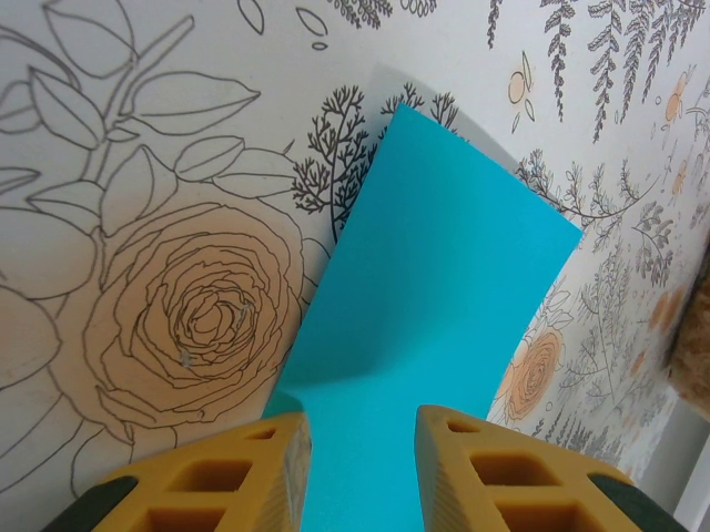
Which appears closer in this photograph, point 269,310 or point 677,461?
point 269,310

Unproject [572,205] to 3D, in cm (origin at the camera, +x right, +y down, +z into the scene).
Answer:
(7.6, -2.1, 14.9)

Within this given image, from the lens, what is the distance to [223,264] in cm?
7.0

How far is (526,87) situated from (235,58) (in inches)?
3.11

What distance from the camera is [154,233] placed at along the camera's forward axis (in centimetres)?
6.1

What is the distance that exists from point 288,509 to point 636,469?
0.521 metres

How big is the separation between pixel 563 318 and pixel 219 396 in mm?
148

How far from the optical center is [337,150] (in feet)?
0.254

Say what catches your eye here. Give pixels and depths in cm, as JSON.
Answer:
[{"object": "paper", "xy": [433, 277], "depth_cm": 10.3}]

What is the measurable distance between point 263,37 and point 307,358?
5.8 centimetres

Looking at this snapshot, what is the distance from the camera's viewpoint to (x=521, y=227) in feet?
0.396

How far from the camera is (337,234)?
8.4 centimetres

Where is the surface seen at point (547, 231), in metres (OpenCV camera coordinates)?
(0.059, -0.010, 0.130)

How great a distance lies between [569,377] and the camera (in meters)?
0.207

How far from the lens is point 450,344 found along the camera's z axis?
118mm

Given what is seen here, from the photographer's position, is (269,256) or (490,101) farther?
(490,101)

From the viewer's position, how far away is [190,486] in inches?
2.75

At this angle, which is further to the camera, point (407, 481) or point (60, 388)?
point (407, 481)
